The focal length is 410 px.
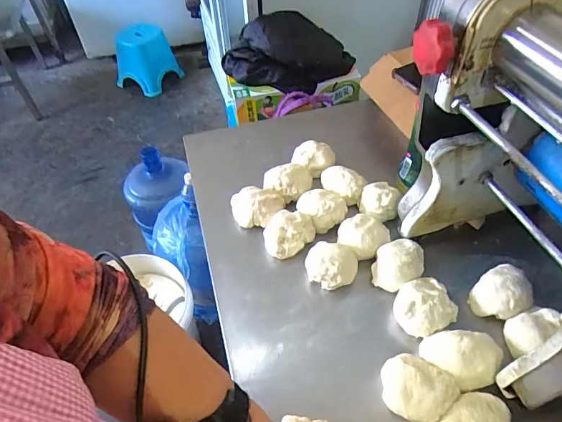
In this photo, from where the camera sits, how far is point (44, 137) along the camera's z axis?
6.615 ft

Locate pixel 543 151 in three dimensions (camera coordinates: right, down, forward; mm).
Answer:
(310, -70, 486)

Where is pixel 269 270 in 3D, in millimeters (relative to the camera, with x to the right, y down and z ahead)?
(-17, 85, 586)

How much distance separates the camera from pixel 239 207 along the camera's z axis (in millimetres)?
630

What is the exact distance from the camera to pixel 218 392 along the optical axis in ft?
1.17

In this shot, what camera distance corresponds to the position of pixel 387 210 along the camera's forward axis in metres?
0.61

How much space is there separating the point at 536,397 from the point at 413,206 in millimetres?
252

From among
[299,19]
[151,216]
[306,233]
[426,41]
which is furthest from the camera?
[151,216]

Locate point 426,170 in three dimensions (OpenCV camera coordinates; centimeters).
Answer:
(18.3, -5.2, 52.0)

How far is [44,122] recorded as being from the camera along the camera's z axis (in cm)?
218.1

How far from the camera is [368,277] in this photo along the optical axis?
22.36 inches

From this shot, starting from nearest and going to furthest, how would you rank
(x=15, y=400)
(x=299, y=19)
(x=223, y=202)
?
1. (x=15, y=400)
2. (x=223, y=202)
3. (x=299, y=19)

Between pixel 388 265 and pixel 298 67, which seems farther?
pixel 298 67

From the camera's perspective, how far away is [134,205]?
4.379ft

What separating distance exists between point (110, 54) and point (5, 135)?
68.3 centimetres

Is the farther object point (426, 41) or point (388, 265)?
point (388, 265)

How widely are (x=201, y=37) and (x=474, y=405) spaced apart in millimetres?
2210

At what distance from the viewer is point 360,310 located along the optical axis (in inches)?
21.41

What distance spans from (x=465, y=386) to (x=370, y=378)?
10.4cm

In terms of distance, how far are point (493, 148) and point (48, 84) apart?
2515 mm

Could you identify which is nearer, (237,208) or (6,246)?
(6,246)

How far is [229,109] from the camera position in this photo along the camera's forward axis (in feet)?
4.07

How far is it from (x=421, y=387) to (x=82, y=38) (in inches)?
98.32
